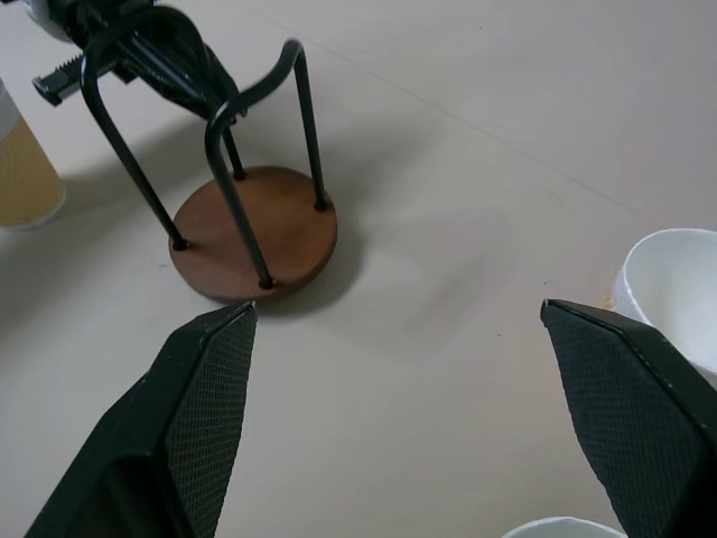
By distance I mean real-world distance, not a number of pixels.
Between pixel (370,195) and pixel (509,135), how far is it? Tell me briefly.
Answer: Approximately 13 cm.
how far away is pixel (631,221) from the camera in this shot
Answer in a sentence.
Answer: Its depth is about 30 cm.
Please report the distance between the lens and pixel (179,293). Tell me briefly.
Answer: Around 28 cm.
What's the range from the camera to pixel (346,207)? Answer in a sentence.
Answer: Pixel (346,207) sits about 31 cm away.
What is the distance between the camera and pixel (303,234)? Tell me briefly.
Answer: Approximately 29 cm.
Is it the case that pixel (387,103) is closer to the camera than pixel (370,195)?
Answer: No.
